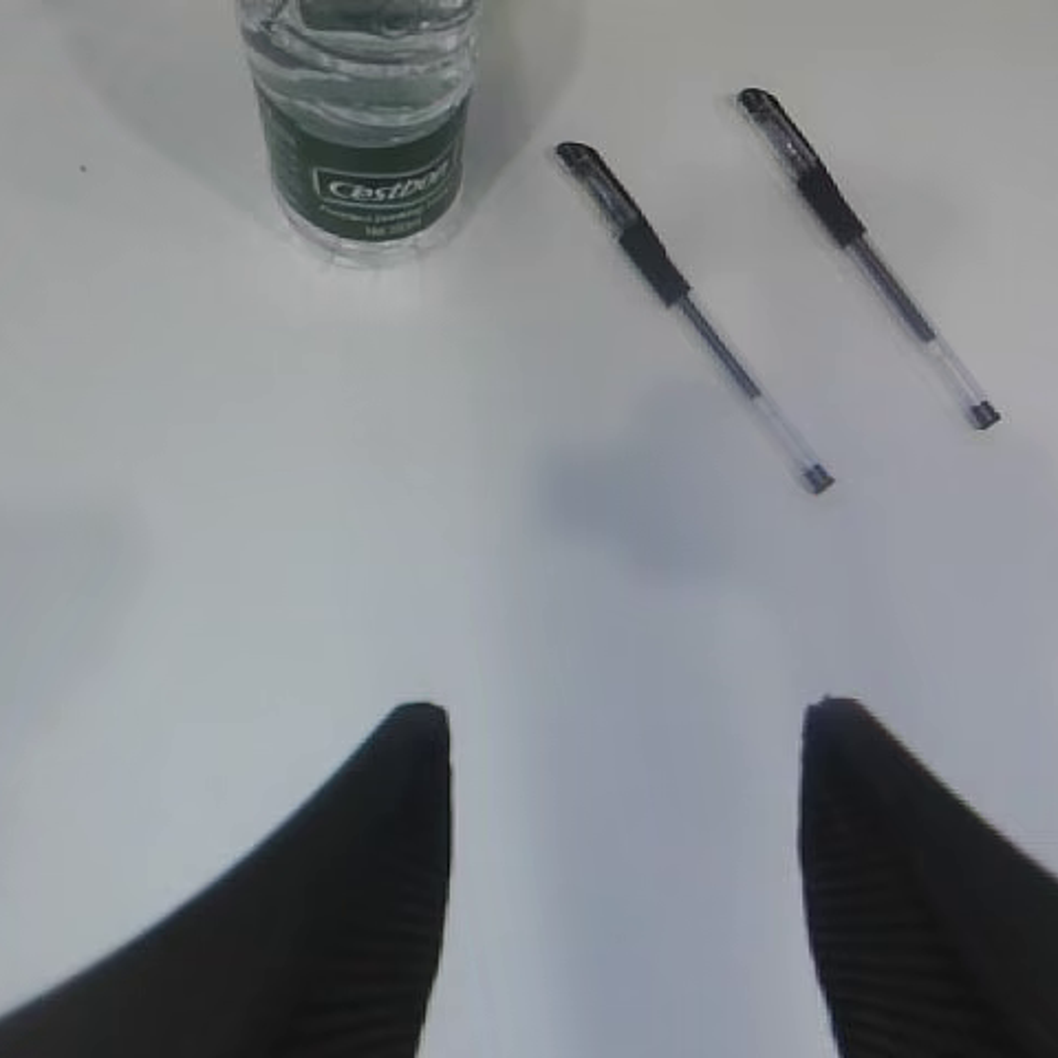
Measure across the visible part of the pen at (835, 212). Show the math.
Actual size ≈ 15.0 cm
Opposite edges: (748, 88), (987, 426)
Apparent size = sqrt((987 - 748)^2 + (426 - 88)^2) = 414 px
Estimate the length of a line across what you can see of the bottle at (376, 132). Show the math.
Actual size ≈ 5.3 cm
Opposite edges: (265, 132), (461, 132)
Apparent size = 461 - 265 = 196 px
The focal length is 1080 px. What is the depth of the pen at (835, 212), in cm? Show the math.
Distance = focal length * actual size / apparent size = 1080 * 15.0 / 414 = 39.1 cm
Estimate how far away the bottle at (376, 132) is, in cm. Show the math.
Distance = focal length * actual size / apparent size = 1080 * 5.3 / 196 = 29.2 cm
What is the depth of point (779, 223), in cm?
39.2
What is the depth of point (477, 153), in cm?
37.8
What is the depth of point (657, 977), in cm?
32.2
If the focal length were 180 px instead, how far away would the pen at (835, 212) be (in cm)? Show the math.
Distance = focal length * actual size / apparent size = 180 * 15.0 / 414 = 6.5 cm
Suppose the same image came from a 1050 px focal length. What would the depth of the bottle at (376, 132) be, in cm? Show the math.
Distance = focal length * actual size / apparent size = 1050 * 5.3 / 196 = 28.4 cm
